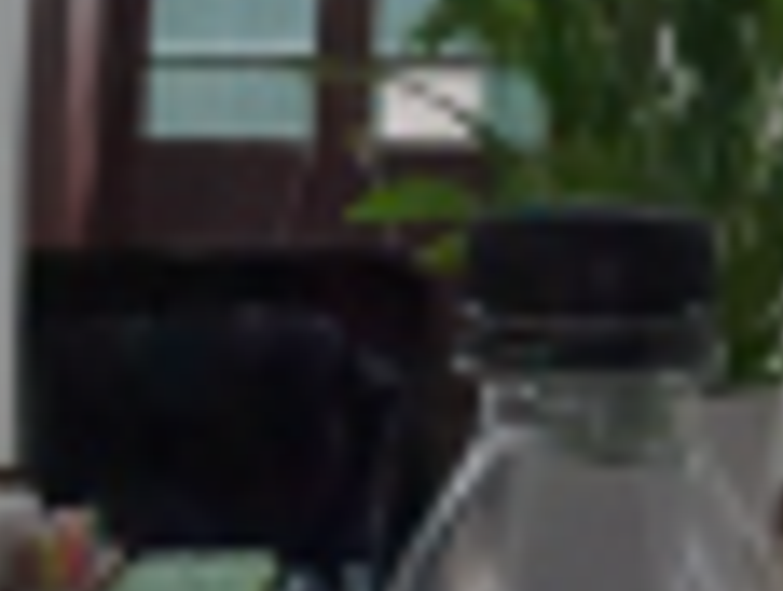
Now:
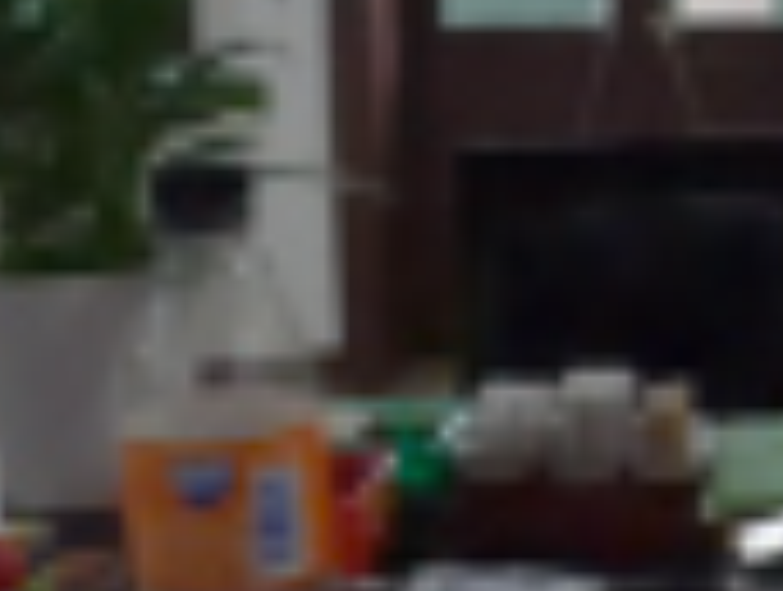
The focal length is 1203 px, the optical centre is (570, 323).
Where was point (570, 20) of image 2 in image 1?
[269, 134]
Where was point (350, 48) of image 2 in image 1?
[46, 152]
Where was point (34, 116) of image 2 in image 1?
out of view
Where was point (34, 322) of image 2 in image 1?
out of view
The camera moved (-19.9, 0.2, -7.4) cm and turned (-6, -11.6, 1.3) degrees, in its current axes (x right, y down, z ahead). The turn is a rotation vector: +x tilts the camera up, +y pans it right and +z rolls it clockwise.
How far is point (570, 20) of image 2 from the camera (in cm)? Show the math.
In image 1: (269, 134)
Lens distortion: too large to triangulate
Estimated depth ≈ 372.6 cm
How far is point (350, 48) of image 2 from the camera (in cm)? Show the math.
In image 1: (46, 152)
Lens distortion: too large to triangulate
Estimated depth ≈ 341.8 cm
